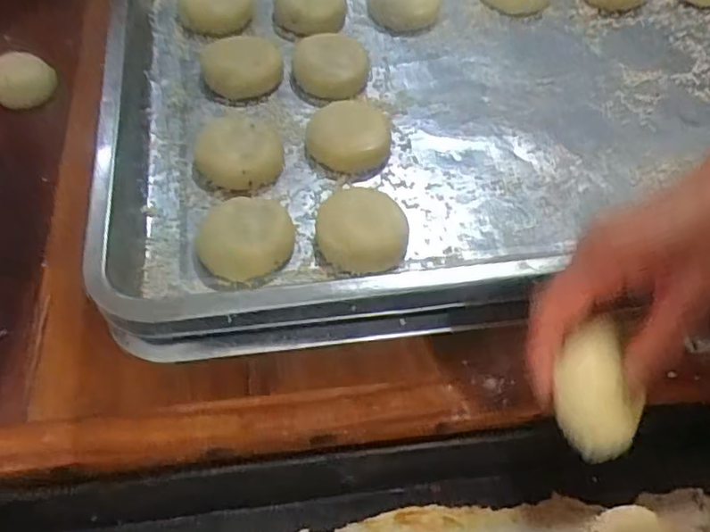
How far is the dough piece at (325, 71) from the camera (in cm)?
51.7
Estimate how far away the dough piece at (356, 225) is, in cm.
41.6
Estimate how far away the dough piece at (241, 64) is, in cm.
50.8
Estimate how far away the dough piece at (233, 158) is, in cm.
45.4
